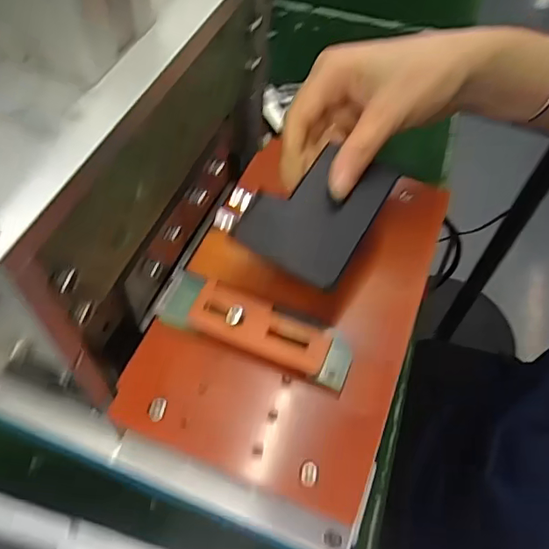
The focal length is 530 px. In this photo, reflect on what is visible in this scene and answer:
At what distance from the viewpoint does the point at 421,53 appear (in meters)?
0.297

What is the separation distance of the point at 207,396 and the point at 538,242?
0.803 m

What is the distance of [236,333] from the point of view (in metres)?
0.293

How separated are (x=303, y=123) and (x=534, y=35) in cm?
16.2

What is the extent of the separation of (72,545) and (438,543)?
12.46 inches

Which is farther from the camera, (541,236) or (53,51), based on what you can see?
(541,236)

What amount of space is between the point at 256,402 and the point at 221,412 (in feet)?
0.063

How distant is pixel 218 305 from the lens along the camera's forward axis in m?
0.300

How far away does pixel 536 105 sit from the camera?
0.348 metres

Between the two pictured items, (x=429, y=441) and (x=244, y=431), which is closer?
(x=244, y=431)

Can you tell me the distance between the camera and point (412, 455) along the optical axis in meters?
0.512

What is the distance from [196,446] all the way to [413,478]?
0.302 m

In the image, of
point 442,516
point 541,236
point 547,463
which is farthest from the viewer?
point 541,236

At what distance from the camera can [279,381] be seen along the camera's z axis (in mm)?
290

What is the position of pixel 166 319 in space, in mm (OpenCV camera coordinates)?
(-61, 25, 299)

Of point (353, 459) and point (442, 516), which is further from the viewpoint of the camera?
point (442, 516)

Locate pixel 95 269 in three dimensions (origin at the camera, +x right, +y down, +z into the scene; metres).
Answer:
(-0.079, -0.002, 0.235)

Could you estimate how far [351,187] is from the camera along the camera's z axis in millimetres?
297

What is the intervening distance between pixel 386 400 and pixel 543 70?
0.234 m

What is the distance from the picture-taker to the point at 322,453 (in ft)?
0.901

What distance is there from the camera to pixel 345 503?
0.864 feet

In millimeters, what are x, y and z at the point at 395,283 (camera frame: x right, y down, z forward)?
(76, 6, 334)

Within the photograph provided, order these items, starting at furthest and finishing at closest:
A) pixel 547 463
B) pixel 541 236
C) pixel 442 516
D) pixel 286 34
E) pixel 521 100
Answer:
1. pixel 541 236
2. pixel 286 34
3. pixel 442 516
4. pixel 521 100
5. pixel 547 463
